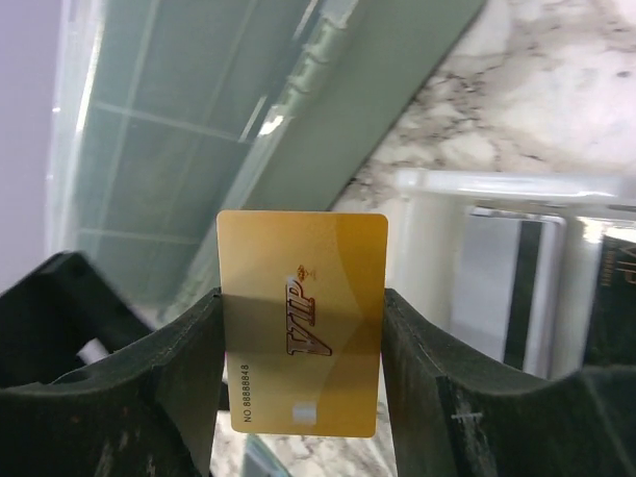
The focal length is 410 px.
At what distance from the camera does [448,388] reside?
6.5cm

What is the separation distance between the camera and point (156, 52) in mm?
213

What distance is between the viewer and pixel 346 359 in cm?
13.8

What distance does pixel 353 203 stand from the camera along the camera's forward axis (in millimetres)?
362

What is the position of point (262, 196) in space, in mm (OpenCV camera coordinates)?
(-41, -31, 305)

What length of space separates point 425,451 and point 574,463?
0.05 m

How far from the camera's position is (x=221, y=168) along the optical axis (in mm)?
286

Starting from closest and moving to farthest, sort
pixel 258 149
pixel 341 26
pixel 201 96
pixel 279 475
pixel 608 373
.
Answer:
pixel 608 373 < pixel 341 26 < pixel 201 96 < pixel 258 149 < pixel 279 475

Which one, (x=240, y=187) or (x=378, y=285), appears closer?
(x=378, y=285)

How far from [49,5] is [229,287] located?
739mm

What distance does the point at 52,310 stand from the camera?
21.0 centimetres

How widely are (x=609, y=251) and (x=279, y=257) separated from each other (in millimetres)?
170

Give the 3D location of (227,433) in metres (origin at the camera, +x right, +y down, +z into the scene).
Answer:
(-0.125, 0.270, 0.560)

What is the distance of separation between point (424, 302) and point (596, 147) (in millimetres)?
144

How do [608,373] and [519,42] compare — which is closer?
[608,373]

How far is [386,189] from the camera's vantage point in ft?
1.08

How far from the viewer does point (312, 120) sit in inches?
10.42

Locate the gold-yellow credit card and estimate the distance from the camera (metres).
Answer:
[301,301], 0.134 metres
